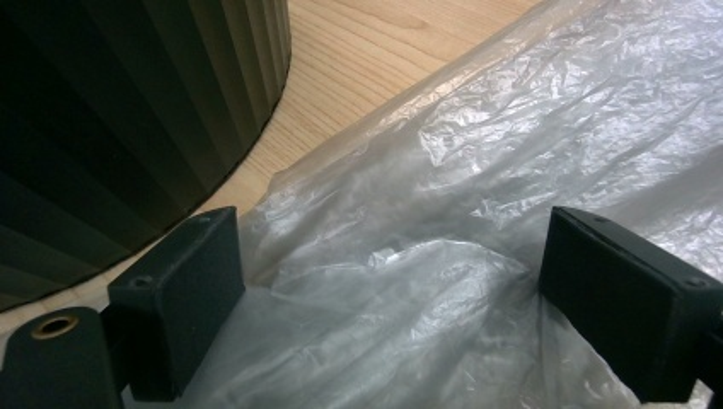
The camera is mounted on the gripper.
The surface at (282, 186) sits 116mm from the camera.
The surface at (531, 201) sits 112mm from the camera.
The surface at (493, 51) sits 144mm from the camera.
